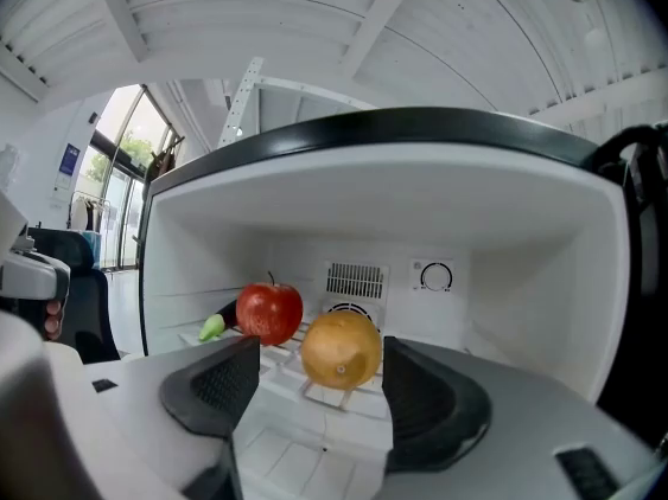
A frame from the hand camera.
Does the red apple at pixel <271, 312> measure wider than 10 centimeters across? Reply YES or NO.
NO
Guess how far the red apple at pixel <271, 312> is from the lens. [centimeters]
17.6 centimeters
